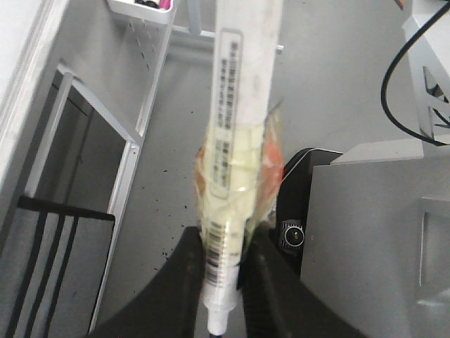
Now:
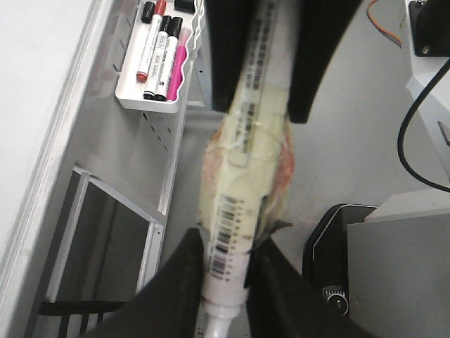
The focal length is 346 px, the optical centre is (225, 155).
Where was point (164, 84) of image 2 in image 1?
out of view
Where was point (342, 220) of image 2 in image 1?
[310, 162]
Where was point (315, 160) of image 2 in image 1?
[292, 104]
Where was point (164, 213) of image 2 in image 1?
[141, 134]
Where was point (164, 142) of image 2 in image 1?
[147, 61]
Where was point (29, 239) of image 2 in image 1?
[17, 122]
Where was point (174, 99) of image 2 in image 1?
[167, 8]
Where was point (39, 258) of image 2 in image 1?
[24, 145]
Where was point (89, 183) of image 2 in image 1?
[71, 85]
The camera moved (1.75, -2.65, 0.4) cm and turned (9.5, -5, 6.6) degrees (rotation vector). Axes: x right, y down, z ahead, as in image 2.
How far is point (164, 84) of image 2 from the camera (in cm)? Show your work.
In image 1: out of view, so can't triangulate
Depth ≈ 46.8 cm
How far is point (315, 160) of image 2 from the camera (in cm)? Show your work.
In image 1: (292, 104)
Lens distortion: small
Without the rotation = (292, 104) rotated by (-9.5, 5, -6.6) degrees = (320, 152)
Shift in y = 152 − 160 = -8 px, too small to triangulate
Depth ≈ 112.7 cm
